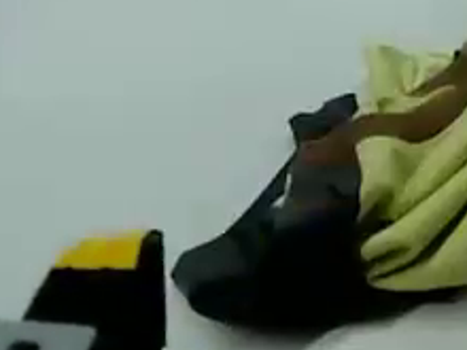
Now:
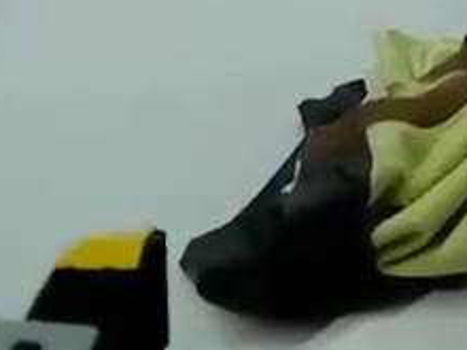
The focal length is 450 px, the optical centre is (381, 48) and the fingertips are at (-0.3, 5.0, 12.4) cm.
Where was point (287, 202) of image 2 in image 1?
[278, 216]
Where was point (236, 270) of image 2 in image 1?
[228, 283]
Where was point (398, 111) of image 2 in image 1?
[387, 126]
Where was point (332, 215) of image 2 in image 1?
[322, 229]
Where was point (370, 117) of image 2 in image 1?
[360, 132]
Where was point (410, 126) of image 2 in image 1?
[400, 141]
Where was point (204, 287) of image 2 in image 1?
[196, 299]
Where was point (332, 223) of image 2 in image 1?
[322, 237]
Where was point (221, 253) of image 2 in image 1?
[213, 266]
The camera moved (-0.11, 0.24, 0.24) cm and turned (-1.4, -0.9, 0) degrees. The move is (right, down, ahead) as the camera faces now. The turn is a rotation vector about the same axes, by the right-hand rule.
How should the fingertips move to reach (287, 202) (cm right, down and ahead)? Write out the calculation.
Same point in image 1: (278, 216)
Lens distortion: too large to triangulate
Depth ≈ 18.2 cm
Right of the camera ≈ -4.0 cm
Down from the camera ≈ 6.6 cm
Offset = (right, down, depth) − fingertips = (-4.0, 6.6, 18.2) − (-0.3, 5.0, 12.4) = (-3.7, 1.6, 5.8) cm
Between the fingers? no
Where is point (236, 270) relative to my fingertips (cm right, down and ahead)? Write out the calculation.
Same point in image 1: (228, 283)
Lens distortion: too large to triangulate
Depth ≈ 17.0 cm
Right of the camera ≈ -6.2 cm
Down from the camera ≈ 9.6 cm
Offset = (right, down, depth) − fingertips = (-6.2, 9.6, 17.0) − (-0.3, 5.0, 12.4) = (-5.9, 4.6, 4.6) cm
Between the fingers? no
